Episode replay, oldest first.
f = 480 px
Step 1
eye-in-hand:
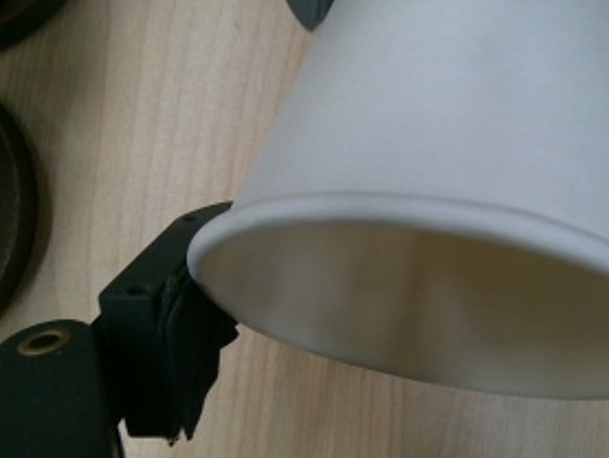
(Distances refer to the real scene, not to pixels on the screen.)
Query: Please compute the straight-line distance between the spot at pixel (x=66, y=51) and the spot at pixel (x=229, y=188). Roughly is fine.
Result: 3 in
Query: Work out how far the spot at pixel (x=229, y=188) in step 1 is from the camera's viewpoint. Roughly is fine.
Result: 6 in
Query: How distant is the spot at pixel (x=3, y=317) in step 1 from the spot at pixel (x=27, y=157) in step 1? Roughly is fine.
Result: 2 in
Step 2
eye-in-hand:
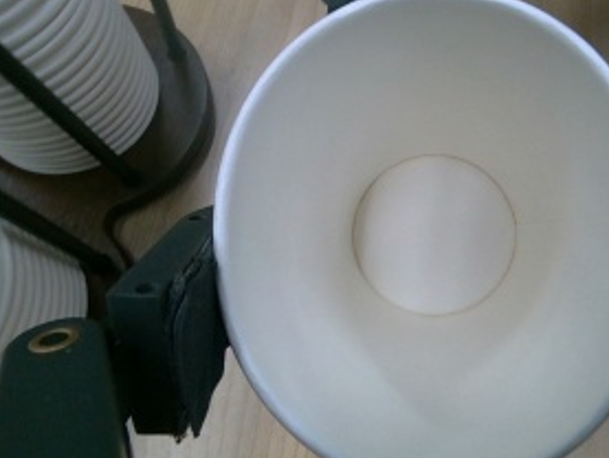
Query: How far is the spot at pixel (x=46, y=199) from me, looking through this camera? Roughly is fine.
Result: 8 in
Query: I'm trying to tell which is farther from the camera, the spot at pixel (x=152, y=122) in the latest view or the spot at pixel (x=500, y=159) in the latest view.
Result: the spot at pixel (x=152, y=122) in the latest view
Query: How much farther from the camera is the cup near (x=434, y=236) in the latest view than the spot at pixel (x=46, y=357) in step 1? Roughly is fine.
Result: 2 in
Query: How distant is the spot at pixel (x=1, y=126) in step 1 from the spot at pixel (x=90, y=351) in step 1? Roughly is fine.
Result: 5 in
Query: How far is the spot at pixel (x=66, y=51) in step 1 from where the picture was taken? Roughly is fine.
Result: 7 in
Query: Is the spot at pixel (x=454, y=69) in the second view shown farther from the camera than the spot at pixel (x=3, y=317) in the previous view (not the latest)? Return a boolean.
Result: false
